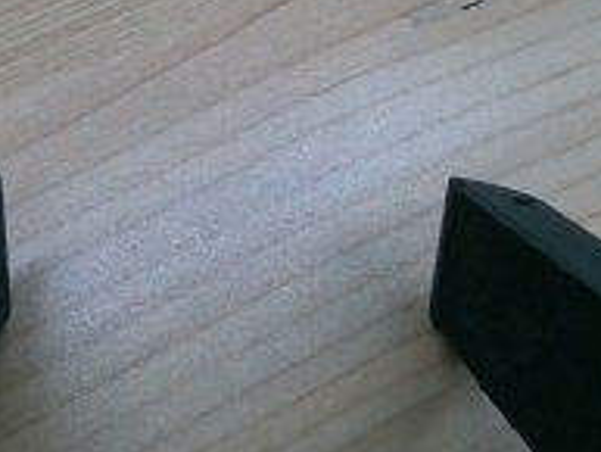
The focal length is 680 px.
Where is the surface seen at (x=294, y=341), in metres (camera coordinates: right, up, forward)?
(-0.002, -0.018, 0.109)

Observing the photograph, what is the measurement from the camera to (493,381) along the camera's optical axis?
0.088m

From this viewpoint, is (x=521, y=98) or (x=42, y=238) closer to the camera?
(x=42, y=238)

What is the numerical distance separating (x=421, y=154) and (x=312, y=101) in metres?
0.022

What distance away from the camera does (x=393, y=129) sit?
13.0 cm

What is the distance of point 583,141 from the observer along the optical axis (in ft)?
0.448

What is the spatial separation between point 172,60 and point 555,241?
78mm

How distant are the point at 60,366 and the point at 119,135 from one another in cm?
4.3

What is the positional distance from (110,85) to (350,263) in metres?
0.055

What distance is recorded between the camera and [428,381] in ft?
0.362

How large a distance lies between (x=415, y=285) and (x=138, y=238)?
0.151 ft

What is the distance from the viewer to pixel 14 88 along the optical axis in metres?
0.119

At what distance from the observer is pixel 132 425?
0.098 metres

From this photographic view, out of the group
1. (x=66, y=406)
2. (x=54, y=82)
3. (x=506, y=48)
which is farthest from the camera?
(x=506, y=48)

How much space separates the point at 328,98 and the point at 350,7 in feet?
0.079

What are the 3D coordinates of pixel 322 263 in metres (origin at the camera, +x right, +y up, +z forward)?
(0.003, -0.006, 0.116)

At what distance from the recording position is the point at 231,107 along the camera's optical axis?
0.413 feet

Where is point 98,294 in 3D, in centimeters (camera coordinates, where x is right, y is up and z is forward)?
(-3.2, -1.1, 10.5)

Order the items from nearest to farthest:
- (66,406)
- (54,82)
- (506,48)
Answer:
(66,406), (54,82), (506,48)

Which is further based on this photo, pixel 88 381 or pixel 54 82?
pixel 54 82

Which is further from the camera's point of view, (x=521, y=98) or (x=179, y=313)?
(x=521, y=98)

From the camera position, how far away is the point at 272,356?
107mm

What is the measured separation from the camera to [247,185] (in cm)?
11.9
